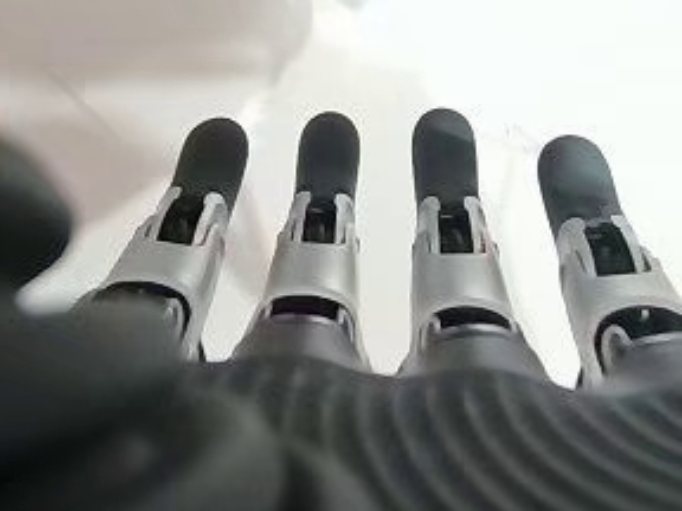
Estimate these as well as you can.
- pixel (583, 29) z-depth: 58 cm
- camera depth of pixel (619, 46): 58 cm
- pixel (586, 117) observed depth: 61 cm
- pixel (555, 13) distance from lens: 57 cm
